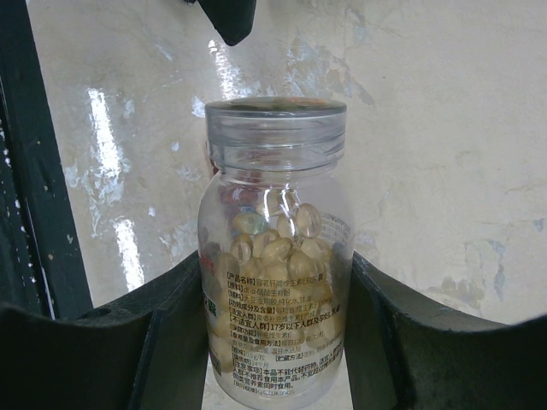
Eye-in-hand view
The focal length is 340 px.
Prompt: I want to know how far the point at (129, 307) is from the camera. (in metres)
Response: About 0.076 m.

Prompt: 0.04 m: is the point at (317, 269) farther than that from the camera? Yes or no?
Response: Yes.

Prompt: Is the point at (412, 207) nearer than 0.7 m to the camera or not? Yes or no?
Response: Yes.

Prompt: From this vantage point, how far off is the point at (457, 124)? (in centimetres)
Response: About 41.2 cm.

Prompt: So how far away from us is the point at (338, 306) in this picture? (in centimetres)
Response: About 10.2 cm.

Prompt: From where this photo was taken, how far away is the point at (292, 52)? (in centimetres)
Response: About 37.6 cm.

